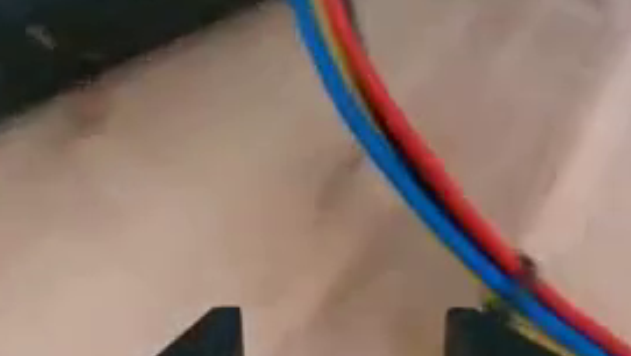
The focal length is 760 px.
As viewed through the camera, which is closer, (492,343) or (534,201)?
(492,343)

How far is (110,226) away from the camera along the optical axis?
19.9cm

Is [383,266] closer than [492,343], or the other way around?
[492,343]

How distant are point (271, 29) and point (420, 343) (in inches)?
4.73

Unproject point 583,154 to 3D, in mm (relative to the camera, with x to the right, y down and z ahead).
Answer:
(89, -7, 255)

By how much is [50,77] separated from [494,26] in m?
0.161

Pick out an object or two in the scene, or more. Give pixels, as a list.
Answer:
- cables (394,136)

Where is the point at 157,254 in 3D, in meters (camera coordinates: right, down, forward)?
(-0.042, 0.020, 0.197)

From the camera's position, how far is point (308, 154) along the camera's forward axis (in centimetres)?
22.9

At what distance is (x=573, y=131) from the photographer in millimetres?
260

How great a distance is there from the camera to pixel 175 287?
193 mm

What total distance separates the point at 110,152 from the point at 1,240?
4.0 cm

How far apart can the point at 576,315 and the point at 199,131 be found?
11.7cm

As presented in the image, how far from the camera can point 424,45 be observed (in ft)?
0.887

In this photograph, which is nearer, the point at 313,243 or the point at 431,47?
the point at 313,243

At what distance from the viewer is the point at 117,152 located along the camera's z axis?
215 millimetres

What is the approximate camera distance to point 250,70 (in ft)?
0.805

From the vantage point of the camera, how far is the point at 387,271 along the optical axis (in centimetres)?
21.0
